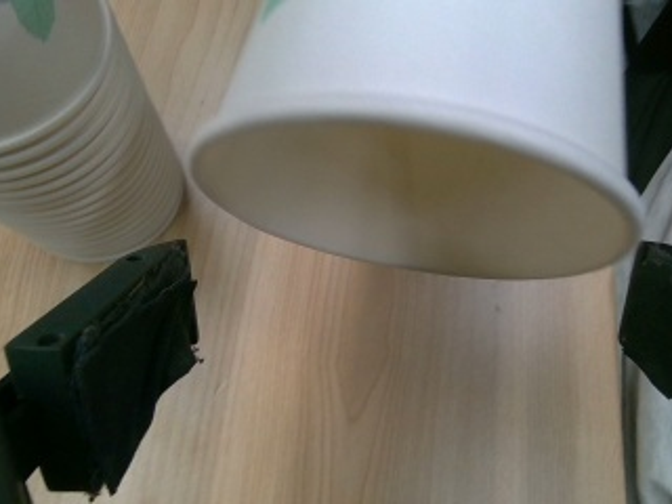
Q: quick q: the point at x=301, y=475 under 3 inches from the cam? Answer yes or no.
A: No
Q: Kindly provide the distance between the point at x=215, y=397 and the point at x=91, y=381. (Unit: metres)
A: 0.140 metres
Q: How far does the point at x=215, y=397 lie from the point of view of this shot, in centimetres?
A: 19.4 centimetres
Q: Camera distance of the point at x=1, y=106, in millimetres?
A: 111 millimetres
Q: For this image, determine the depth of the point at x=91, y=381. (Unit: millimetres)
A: 62 millimetres
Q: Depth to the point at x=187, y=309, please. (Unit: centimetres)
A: 8.8 centimetres
